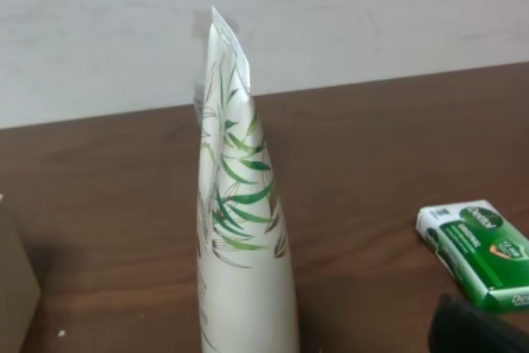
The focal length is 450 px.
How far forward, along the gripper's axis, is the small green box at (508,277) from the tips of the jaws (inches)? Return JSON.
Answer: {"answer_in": 5.9}
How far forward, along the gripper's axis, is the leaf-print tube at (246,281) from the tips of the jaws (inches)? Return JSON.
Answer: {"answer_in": 2.7}
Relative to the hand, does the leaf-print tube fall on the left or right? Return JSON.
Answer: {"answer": "right"}
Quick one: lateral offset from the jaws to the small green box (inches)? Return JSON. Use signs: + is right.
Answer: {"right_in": 7.3}
